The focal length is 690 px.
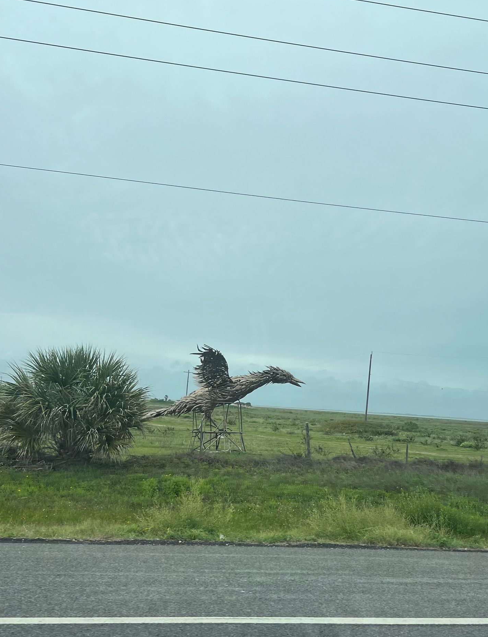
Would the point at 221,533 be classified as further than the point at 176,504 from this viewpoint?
No

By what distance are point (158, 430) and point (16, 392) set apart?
23.5 meters

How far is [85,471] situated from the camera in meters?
19.2

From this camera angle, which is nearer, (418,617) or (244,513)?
(418,617)

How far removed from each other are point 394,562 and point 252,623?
3.73 m

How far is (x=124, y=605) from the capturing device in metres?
5.72

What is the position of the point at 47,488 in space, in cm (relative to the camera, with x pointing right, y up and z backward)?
(-488, -423, -1690)

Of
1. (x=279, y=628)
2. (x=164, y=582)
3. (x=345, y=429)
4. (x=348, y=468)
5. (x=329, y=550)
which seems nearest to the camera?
(x=279, y=628)

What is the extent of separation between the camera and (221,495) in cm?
1675

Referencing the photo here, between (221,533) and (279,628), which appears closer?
(279,628)

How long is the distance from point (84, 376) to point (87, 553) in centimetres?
1266

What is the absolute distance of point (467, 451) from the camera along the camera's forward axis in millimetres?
45307

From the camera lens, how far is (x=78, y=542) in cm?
926

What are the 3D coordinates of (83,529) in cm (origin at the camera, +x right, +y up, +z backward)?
(-244, -323, -1035)

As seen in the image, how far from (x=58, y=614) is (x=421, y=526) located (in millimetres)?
7936

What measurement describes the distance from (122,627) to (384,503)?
1121 cm

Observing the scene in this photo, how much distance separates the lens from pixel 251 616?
549cm

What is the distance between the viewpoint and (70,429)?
19.9m

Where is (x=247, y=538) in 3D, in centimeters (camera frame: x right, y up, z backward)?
(5, -331, -1015)

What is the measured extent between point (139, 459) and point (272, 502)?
6720mm

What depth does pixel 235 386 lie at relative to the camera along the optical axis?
982 inches

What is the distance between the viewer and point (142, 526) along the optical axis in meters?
10.8

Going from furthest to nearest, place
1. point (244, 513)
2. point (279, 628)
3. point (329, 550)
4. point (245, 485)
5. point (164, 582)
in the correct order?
1. point (245, 485)
2. point (244, 513)
3. point (329, 550)
4. point (164, 582)
5. point (279, 628)
